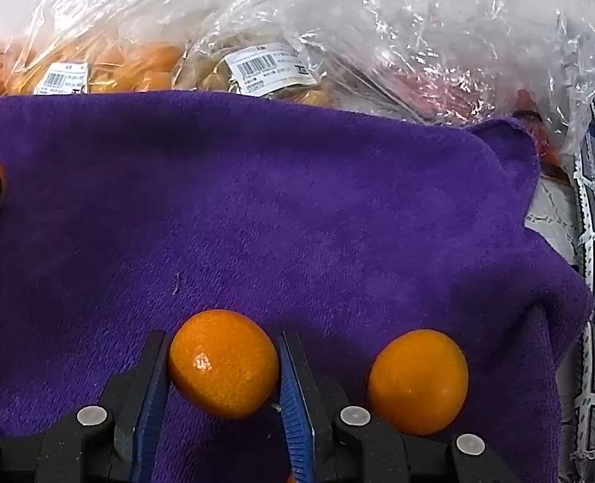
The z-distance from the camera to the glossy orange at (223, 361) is 0.100 metres.
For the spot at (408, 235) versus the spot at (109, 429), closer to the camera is the spot at (109, 429).
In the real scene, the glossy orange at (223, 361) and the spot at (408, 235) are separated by 0.112 metres, point to point.
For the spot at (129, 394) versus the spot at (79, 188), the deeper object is the spot at (79, 188).
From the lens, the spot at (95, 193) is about 0.188 metres away.
